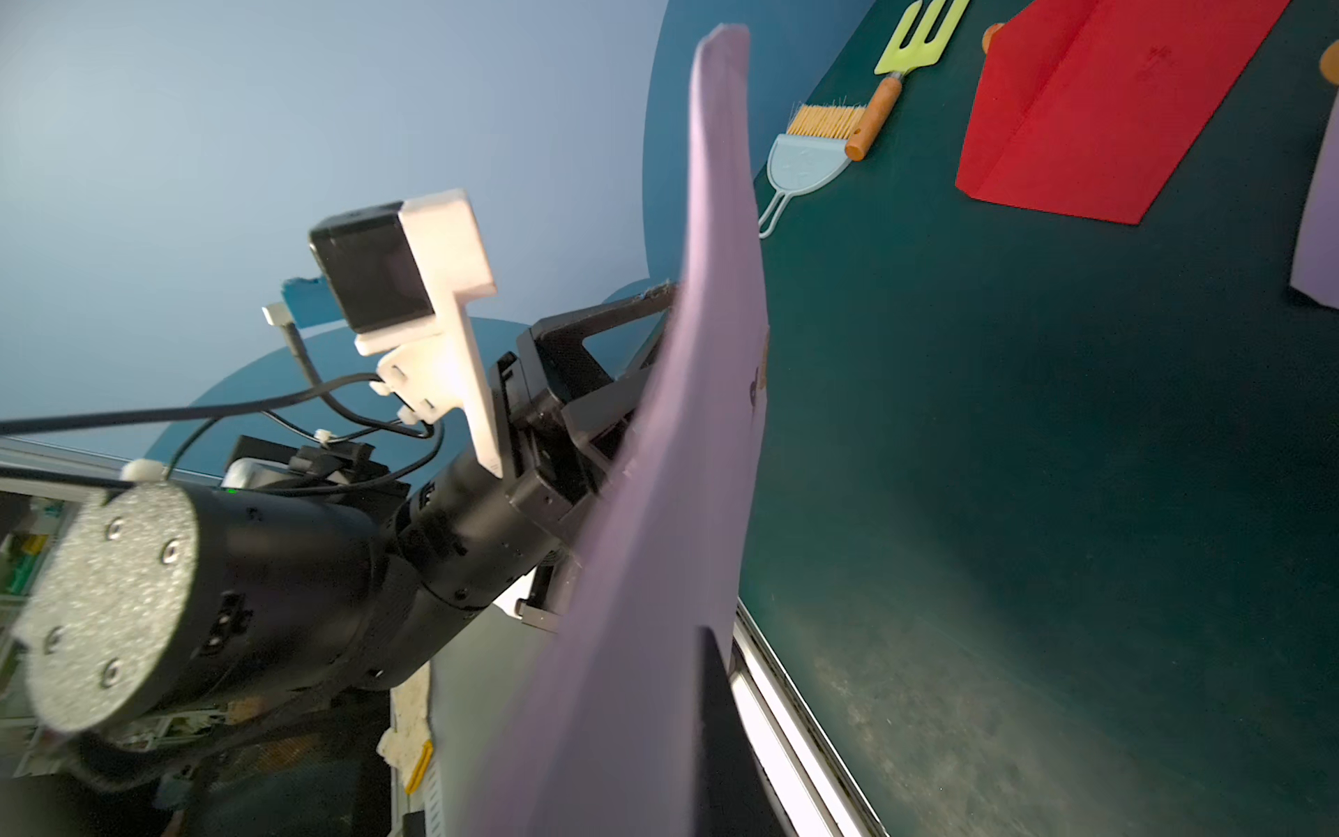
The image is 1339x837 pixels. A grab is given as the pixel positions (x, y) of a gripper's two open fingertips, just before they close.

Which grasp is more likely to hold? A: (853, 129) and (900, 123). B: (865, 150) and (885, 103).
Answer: A

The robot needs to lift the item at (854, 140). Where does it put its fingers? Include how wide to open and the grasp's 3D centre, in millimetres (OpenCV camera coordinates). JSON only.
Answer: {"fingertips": [[852, 123], [903, 126]], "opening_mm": 65, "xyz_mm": [214, -257, 488]}

